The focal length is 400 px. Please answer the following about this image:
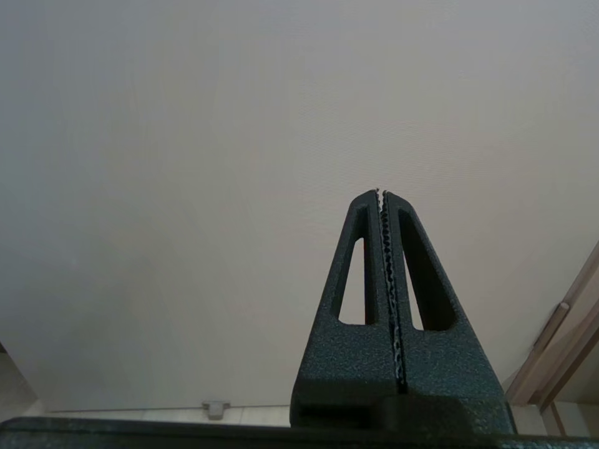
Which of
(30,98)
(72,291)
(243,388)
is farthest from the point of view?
(243,388)

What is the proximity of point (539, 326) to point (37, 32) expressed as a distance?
0.802 metres

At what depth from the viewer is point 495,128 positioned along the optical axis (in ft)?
1.479

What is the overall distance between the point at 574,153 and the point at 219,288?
20.74 inches

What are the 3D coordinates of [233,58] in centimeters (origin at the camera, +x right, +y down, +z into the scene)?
(-6.9, -17.5, 43.1)

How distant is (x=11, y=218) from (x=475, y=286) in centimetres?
66.9

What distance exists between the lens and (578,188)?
487 mm

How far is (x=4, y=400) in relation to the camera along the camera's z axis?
33.63 inches

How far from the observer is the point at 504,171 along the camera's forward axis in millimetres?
483

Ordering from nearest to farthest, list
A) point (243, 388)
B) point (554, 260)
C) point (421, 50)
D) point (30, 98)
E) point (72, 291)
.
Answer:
point (421, 50)
point (30, 98)
point (554, 260)
point (72, 291)
point (243, 388)

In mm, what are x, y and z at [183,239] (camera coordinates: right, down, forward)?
(-161, 21, 585)

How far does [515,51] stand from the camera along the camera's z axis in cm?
39.9

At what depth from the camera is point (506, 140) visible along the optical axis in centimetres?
45.8

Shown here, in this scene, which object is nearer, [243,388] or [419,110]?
[419,110]

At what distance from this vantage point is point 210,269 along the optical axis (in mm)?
615

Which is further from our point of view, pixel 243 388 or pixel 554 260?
pixel 243 388

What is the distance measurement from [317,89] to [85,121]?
270 mm

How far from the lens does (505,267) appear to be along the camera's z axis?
57.7cm

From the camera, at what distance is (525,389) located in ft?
2.450

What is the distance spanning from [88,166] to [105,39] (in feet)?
0.531

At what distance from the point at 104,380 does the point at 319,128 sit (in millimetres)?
665

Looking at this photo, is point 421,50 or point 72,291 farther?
point 72,291

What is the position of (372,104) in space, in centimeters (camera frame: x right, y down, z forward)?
(8.2, -13.5, 44.7)
